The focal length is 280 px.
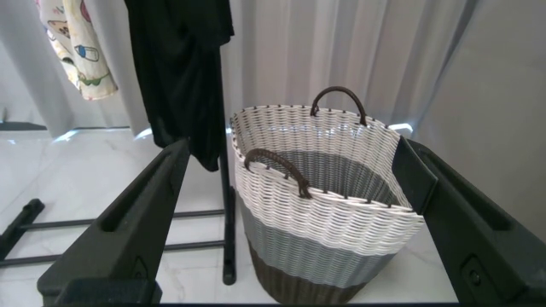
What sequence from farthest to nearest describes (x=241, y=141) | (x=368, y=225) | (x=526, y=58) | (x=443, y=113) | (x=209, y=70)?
(x=443, y=113) > (x=526, y=58) > (x=241, y=141) > (x=209, y=70) > (x=368, y=225)

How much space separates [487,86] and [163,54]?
1.11 meters

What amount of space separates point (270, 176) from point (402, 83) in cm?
127.7

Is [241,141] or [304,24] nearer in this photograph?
[241,141]

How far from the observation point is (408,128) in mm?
1624

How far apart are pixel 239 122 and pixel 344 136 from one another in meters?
0.29

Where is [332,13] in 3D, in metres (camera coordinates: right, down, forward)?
(0.278, -0.637, 1.246)

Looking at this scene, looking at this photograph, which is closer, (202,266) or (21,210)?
(202,266)

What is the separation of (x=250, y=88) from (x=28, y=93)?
106.4cm

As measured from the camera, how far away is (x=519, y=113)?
34.80 inches

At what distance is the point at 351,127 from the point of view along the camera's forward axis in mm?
720

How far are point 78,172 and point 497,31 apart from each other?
1739 mm

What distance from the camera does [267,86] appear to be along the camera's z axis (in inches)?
57.52

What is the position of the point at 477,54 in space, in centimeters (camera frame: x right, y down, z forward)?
(79.4, -38.1, 104.5)

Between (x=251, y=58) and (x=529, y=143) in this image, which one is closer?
(x=529, y=143)

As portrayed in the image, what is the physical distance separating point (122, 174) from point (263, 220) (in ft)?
2.85

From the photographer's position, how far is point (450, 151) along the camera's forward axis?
3.724 ft

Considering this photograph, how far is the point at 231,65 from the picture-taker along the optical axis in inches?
51.66

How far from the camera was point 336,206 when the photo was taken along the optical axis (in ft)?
1.56

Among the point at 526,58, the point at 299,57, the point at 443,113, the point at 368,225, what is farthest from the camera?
the point at 299,57

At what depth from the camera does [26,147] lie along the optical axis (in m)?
1.31

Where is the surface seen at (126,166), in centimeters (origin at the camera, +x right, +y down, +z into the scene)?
(-64.6, 6.1, 122.6)

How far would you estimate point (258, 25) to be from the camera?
127.4 centimetres
